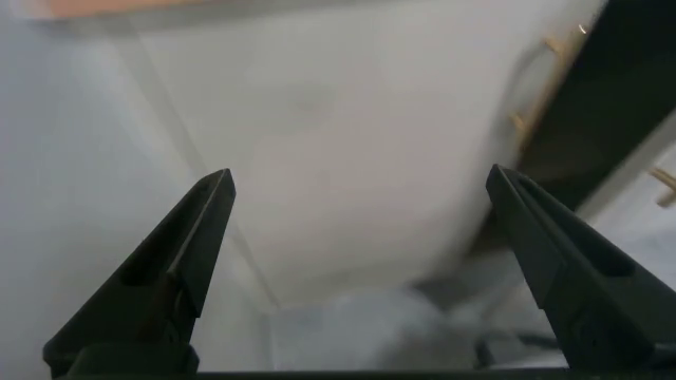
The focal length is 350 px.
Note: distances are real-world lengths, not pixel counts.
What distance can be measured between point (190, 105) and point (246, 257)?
12.23 inches

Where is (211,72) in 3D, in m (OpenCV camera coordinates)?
(-0.111, -0.109, 0.304)

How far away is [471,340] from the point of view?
772 mm

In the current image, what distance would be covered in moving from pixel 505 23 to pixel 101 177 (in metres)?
0.386

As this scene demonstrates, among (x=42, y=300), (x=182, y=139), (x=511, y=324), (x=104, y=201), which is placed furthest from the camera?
(x=511, y=324)

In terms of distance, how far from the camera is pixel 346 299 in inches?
32.44

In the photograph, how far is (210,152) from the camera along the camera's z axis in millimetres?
379

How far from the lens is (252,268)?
609mm

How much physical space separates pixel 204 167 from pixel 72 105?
0.506ft

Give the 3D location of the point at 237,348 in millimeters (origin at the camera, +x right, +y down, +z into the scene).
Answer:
(-167, 258, 572)

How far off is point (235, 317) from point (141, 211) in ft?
1.076

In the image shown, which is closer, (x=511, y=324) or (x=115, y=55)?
(x=115, y=55)

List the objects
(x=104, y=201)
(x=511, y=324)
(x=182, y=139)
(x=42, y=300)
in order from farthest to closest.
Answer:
(x=511, y=324), (x=182, y=139), (x=104, y=201), (x=42, y=300)

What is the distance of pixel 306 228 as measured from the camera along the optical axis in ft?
1.771

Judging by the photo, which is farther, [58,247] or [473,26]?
[473,26]

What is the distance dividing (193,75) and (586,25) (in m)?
0.386

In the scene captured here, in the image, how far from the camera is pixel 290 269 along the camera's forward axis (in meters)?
0.645

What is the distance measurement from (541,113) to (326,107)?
0.266 m

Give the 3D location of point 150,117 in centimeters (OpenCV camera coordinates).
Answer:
(-17.9, -7.4, 32.9)

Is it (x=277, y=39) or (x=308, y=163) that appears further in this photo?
(x=308, y=163)

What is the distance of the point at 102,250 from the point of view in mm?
266

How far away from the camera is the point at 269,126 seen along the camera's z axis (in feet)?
1.202

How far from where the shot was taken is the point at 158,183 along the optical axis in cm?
36.4
